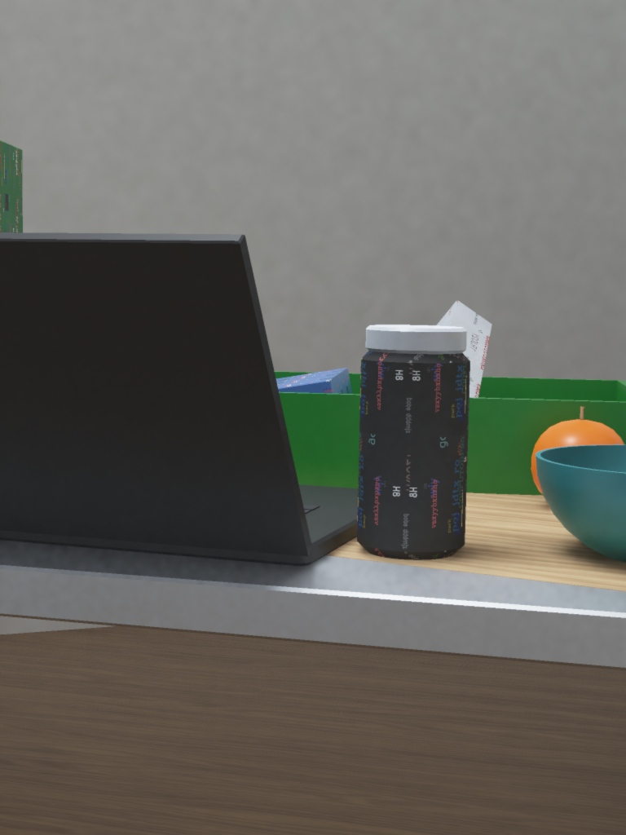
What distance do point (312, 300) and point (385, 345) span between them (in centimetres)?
332.0

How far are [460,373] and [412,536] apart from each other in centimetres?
10.1

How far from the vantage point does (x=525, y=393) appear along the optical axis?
51.85 inches

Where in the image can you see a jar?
(413, 442)

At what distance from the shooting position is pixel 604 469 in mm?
902

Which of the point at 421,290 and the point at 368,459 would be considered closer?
the point at 368,459

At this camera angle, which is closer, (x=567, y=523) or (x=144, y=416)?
(x=144, y=416)

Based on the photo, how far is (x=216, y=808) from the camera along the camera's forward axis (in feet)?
8.617

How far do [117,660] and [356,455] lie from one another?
2673mm

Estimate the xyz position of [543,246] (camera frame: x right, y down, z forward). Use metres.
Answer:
(0.735, -0.545, 4.371)

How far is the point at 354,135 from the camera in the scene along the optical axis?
4.105 meters

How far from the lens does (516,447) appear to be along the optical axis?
3.514 feet

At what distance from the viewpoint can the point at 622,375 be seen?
452.4cm

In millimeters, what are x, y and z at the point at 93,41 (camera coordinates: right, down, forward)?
(-610, -1042, 3801)

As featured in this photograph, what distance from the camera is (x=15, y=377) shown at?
75.9 cm

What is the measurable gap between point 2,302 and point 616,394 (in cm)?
73.9

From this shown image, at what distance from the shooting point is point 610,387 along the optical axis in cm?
130.8

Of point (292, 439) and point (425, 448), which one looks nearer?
point (425, 448)
